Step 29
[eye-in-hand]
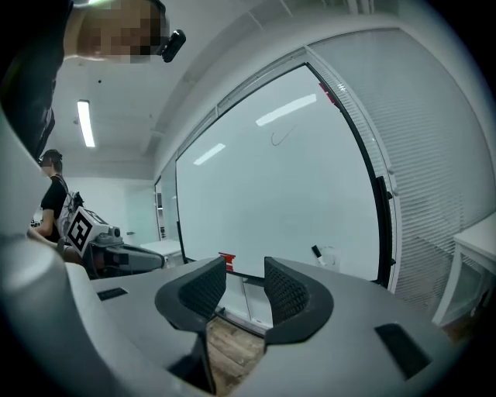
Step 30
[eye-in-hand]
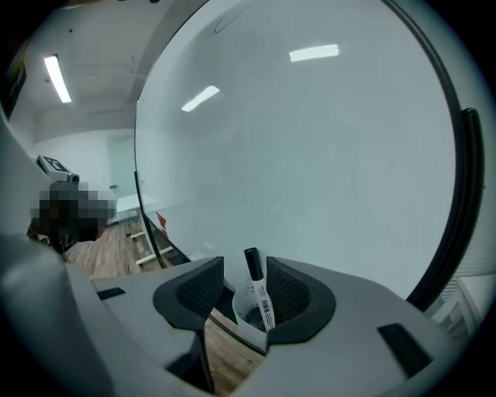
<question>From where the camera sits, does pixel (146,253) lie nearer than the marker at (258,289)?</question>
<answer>no</answer>
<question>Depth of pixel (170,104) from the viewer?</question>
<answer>21.2 cm</answer>
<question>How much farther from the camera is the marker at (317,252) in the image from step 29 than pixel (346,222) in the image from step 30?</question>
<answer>24.8 cm</answer>
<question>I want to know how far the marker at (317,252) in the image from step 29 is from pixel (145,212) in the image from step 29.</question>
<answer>372.3 cm</answer>
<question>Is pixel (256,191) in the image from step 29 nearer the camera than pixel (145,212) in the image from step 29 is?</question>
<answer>yes</answer>
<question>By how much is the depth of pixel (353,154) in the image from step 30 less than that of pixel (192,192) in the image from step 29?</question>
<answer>71.7 cm</answer>
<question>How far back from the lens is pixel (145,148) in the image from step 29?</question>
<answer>249.9 cm</answer>
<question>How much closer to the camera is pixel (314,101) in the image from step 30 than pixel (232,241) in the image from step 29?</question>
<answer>47.5 cm</answer>
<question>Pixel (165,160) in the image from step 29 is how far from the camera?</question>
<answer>208.6 cm</answer>
